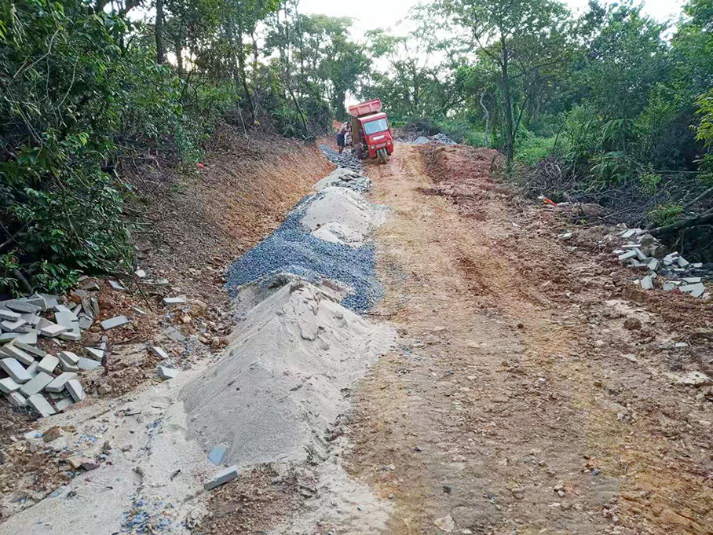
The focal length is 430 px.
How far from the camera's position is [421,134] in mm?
29975

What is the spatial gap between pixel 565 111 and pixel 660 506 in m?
20.0

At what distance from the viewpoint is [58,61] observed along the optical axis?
4915 mm

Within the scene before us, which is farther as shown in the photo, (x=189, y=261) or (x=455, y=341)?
(x=189, y=261)

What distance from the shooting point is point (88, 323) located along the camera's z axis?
5240 millimetres

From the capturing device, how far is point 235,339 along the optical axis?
18.3 ft

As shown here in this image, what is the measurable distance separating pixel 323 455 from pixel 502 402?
186 cm

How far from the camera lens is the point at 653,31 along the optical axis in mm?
13478

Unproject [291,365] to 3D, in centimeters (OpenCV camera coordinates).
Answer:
(-68, 103, 453)

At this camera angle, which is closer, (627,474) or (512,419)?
(627,474)

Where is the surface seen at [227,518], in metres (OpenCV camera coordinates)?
(-0.94, 1.82, 3.13)

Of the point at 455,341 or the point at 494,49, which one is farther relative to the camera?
the point at 494,49

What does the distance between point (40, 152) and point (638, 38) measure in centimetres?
1520

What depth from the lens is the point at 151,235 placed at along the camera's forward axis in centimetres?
772

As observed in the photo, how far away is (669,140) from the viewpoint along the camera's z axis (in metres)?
10.7

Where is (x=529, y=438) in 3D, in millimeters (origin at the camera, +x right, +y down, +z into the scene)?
(1535, 1517, 3825)

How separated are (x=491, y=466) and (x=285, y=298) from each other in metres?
3.21

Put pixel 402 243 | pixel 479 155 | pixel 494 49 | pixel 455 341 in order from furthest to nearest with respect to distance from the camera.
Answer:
pixel 479 155 → pixel 494 49 → pixel 402 243 → pixel 455 341

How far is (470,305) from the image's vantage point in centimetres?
640

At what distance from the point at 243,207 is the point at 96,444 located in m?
7.94

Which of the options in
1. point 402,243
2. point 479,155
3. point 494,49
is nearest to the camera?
point 402,243

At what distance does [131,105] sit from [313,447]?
5.67m

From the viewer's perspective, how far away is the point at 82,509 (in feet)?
10.7
